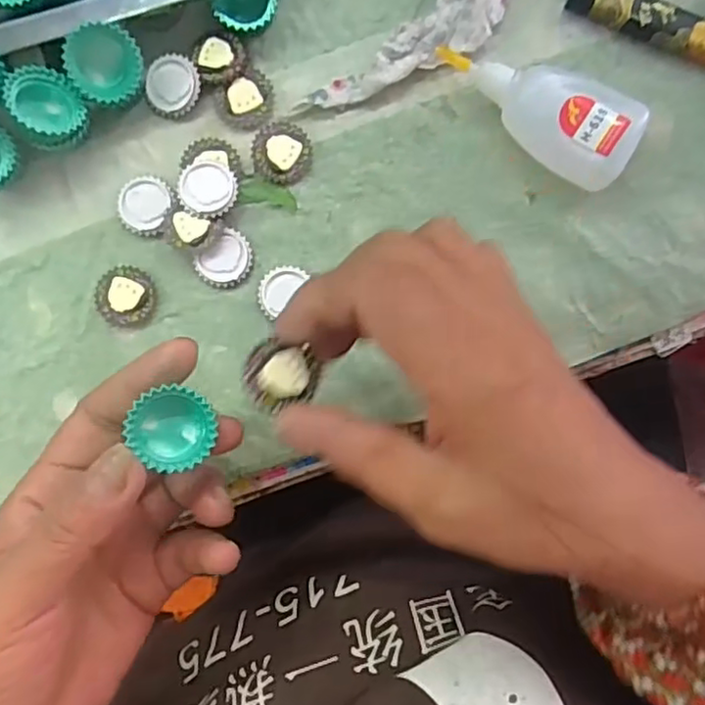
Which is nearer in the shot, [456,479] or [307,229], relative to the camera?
[456,479]

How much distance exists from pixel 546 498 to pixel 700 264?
0.19 m

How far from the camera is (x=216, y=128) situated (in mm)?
313

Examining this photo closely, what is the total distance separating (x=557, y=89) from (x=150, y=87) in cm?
19.0

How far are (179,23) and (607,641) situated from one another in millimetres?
336

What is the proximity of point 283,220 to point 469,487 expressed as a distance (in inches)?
6.77

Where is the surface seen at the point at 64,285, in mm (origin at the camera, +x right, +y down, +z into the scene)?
(-139, -32, 310)

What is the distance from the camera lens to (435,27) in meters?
0.31

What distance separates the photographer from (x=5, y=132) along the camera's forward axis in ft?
0.94

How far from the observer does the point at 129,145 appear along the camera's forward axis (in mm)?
312

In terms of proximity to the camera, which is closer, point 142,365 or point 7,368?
point 142,365

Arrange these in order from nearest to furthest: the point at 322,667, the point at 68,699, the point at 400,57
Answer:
the point at 68,699, the point at 322,667, the point at 400,57

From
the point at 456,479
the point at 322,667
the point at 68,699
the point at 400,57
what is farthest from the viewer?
the point at 400,57

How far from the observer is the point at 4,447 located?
310 mm

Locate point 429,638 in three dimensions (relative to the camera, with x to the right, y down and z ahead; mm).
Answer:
(33, 123, 277)

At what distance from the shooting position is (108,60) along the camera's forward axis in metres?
0.29

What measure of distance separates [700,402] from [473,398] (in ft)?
3.48

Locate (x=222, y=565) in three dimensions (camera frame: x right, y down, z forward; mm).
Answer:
(-49, 81, 244)

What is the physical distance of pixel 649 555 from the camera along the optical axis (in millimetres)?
206

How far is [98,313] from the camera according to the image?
0.31m

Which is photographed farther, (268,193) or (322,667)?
(268,193)

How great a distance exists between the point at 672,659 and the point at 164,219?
0.28 meters

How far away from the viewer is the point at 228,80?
0.31 metres
